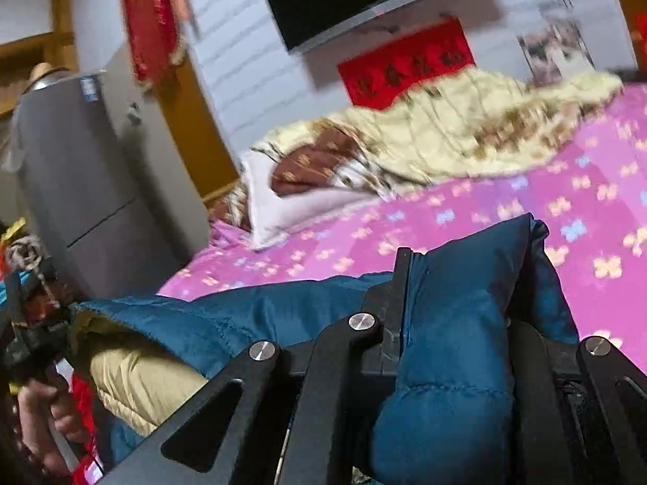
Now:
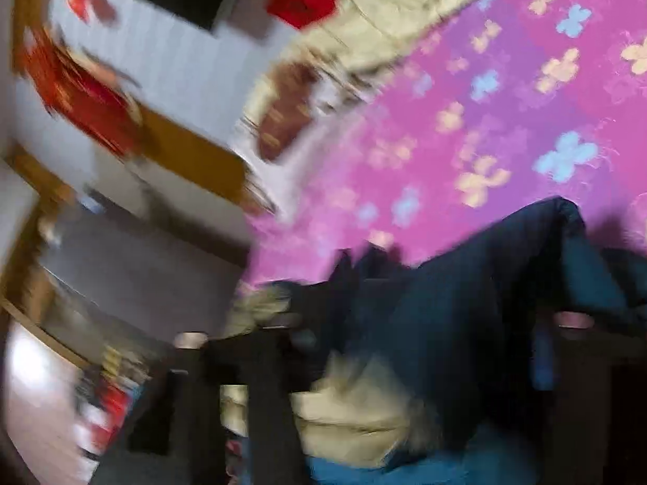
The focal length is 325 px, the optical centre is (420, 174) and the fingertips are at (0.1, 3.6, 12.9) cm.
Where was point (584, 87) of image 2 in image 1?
[564, 272]
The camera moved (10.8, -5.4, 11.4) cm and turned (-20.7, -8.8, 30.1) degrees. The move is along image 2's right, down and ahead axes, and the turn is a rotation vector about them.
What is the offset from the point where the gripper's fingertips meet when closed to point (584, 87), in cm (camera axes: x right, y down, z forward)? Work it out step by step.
Match in image 1: (564, 272)
Lens distortion: too large to triangulate
Depth by eye ≈ 20.2 cm
Right of the camera ≈ 11.5 cm
Down from the camera ≈ -6.1 cm
Offset = (right, down, depth) - fingertips = (11.5, -6.1, 20.2) - (0.1, 3.6, 12.9) = (11.4, -9.7, 7.3) cm
Between the fingers? no
